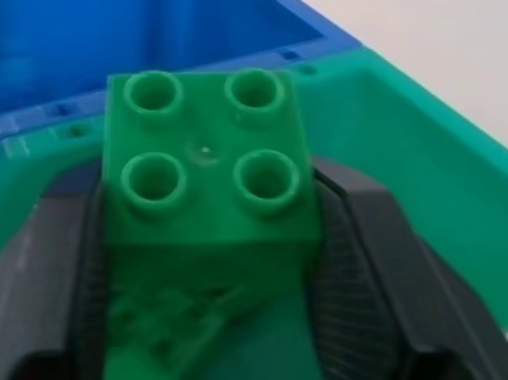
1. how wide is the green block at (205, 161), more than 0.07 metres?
No.
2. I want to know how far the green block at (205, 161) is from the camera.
Seen from the camera, the green block at (205, 161) lies at a depth of 8.6 centimetres.
